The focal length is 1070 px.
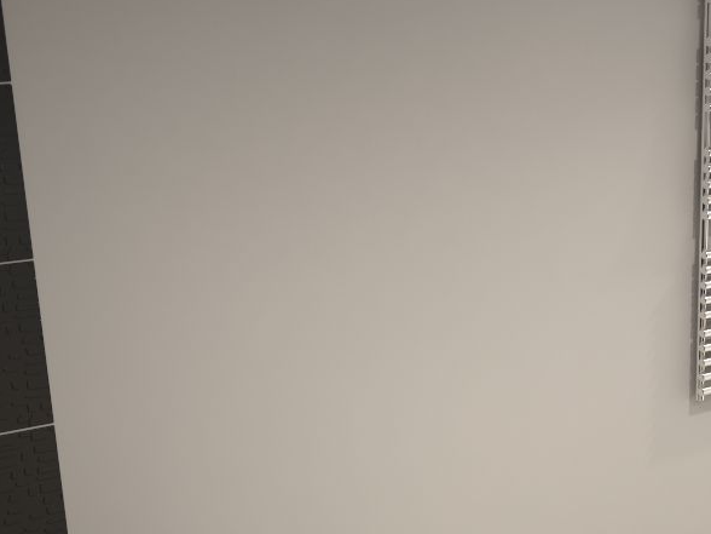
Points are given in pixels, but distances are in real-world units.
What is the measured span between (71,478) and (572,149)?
1.15m

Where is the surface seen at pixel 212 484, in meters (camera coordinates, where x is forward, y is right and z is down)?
(1.97, -0.26, 0.40)

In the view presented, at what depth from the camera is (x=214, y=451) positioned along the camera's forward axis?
1966 millimetres

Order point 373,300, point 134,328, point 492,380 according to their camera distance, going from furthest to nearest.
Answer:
point 492,380 > point 373,300 > point 134,328

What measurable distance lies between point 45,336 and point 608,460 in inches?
49.4

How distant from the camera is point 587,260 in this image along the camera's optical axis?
2.25 metres

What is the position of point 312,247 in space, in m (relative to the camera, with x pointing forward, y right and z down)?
(1.98, -0.08, -0.04)

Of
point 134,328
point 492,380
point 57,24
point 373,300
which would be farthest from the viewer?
point 492,380

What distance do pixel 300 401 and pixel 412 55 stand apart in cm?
68

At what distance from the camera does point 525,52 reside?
2098 millimetres

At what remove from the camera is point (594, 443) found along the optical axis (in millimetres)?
2341

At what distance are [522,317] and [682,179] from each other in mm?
492

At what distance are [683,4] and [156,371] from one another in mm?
1323

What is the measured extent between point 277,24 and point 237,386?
0.65 meters

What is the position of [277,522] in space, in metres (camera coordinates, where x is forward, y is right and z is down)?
(2.04, -0.15, 0.48)

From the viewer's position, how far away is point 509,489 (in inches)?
89.0

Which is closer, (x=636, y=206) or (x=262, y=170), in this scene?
(x=262, y=170)

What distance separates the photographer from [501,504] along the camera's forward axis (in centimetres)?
226

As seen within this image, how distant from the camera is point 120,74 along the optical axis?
1.79m

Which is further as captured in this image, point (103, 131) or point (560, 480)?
point (560, 480)

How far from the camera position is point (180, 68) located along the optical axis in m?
1.83

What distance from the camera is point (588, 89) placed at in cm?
218

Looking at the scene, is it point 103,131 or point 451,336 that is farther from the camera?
point 451,336
